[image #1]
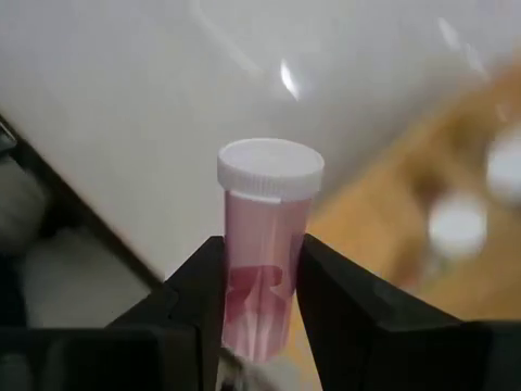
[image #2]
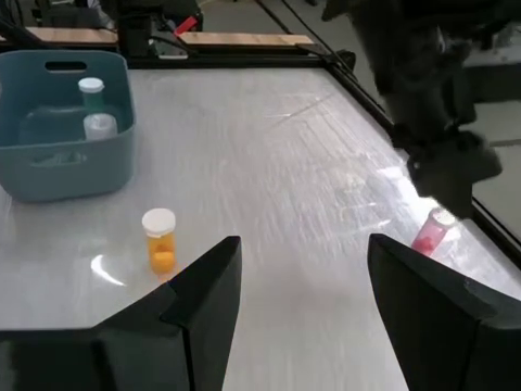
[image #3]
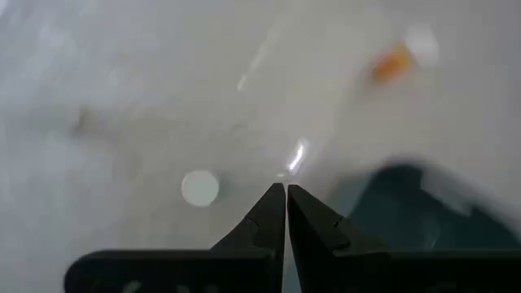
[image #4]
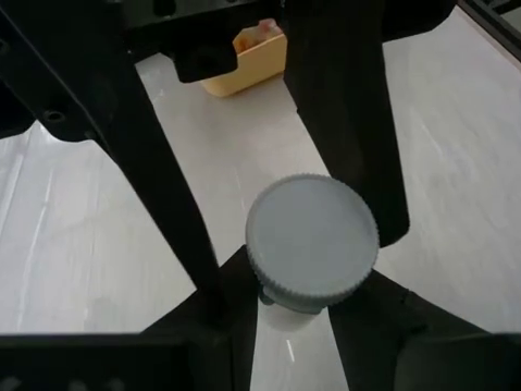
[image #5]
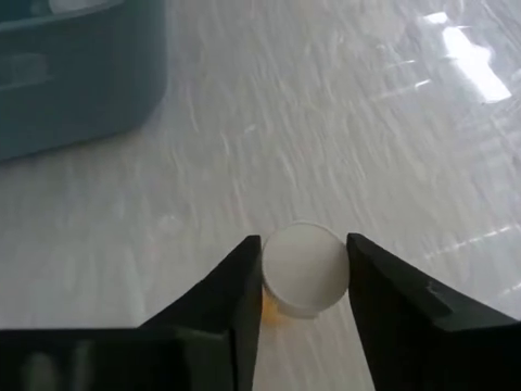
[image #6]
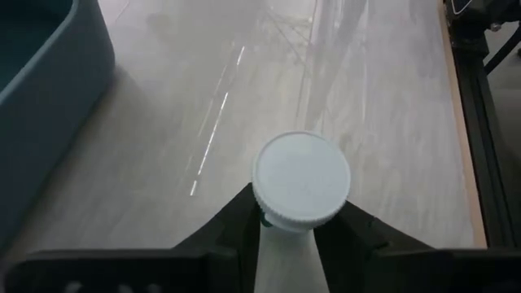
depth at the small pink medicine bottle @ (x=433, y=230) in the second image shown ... 34.3 cm
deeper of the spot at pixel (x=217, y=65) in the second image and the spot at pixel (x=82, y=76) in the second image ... the spot at pixel (x=217, y=65) in the second image
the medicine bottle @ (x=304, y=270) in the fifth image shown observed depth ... 9.5 cm
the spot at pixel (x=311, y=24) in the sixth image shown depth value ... 20.4 cm
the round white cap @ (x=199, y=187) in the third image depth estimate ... 20.5 cm
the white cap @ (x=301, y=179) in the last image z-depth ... 7.6 cm
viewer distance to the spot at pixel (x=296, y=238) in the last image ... 12.9 cm
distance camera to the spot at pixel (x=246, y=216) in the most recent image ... 7.5 cm
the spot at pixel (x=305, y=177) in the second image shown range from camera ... 45.1 cm
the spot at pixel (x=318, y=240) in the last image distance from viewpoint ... 9.3 cm
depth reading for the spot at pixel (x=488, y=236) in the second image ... 41.3 cm
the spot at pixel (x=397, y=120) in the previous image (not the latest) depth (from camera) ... 19.5 cm
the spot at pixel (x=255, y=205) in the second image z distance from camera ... 40.4 cm
